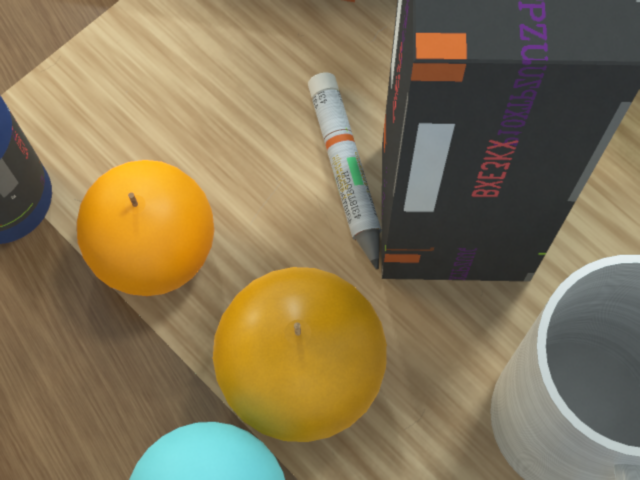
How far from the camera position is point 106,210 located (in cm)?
45.6

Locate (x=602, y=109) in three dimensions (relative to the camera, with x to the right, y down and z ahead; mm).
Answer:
(89, -41, 337)

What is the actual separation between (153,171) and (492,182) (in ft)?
0.51

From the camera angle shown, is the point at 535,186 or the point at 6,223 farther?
the point at 6,223

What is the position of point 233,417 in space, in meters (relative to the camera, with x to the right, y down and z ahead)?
(-0.039, 0.080, 0.480)

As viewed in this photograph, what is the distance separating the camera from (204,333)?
1.619 ft

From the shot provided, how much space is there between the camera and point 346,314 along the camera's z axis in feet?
1.41

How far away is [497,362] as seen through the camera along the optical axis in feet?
1.60

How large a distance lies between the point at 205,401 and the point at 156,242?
0.262 ft

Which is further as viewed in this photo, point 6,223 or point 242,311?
point 6,223

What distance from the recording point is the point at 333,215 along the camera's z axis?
51.3 cm

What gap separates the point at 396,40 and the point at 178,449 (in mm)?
179

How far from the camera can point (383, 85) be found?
53.8cm

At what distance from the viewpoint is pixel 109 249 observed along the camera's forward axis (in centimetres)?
45.5

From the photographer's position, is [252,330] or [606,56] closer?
[606,56]

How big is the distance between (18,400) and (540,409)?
0.783 ft

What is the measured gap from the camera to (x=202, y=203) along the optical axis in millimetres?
471
